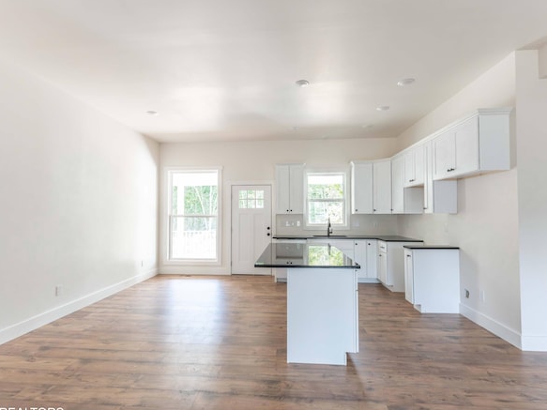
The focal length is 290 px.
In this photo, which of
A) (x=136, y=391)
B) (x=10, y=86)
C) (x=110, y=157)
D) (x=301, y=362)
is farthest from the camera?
(x=110, y=157)

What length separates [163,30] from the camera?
2448 millimetres

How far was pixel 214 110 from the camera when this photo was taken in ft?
14.3

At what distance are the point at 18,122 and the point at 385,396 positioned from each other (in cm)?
424

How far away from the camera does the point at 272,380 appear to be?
7.36 ft

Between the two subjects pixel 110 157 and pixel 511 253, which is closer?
pixel 511 253

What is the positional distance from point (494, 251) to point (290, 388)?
8.48 feet

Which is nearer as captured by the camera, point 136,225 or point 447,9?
point 447,9

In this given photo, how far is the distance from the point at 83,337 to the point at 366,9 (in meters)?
4.00

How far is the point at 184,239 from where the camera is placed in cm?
632

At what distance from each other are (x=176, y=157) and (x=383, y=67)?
4568 millimetres

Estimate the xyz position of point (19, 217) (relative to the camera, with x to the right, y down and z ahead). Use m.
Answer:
(-2.68, 0.13, 3.05)

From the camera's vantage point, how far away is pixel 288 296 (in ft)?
8.35

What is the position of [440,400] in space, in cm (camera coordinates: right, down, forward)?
(115, 134, 202)

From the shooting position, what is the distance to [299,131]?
5.55 m

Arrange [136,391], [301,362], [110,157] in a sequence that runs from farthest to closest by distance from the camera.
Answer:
[110,157], [301,362], [136,391]

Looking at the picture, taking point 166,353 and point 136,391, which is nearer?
point 136,391

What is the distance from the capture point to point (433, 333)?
3177 mm

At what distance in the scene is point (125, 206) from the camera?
5032 mm

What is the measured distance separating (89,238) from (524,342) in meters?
5.22

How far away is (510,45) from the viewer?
2.75 metres

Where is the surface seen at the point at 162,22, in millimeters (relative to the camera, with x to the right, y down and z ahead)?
(-884, -1457, 2339)

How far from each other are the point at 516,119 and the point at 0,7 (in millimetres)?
4459
